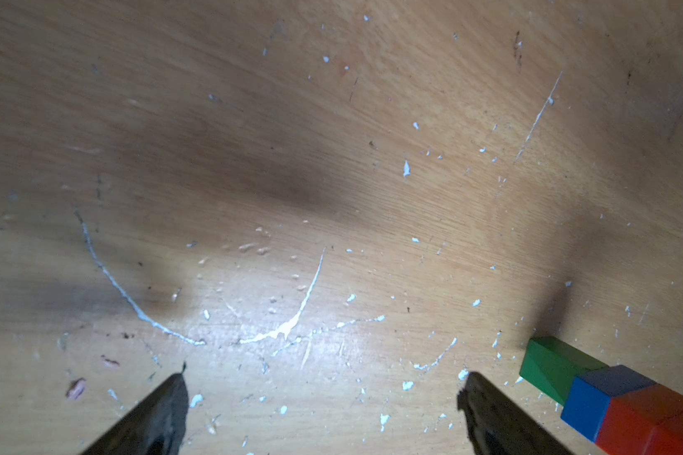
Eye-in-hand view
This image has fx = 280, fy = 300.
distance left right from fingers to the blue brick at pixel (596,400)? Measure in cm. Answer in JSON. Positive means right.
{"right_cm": 17.5}

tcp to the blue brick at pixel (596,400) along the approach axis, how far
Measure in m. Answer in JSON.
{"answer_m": 0.048}

